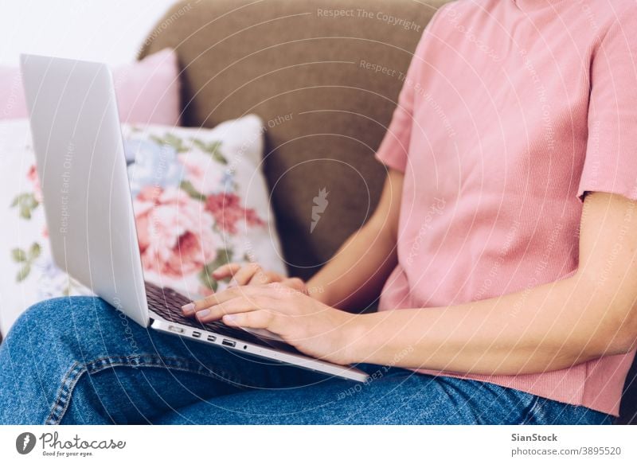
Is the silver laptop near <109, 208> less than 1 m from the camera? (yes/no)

yes

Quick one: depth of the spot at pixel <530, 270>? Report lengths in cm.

79

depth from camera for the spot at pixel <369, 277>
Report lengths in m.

0.95

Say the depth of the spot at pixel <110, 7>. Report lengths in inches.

42

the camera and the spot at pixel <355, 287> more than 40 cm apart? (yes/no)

yes

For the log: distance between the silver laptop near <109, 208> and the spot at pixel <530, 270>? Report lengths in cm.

34

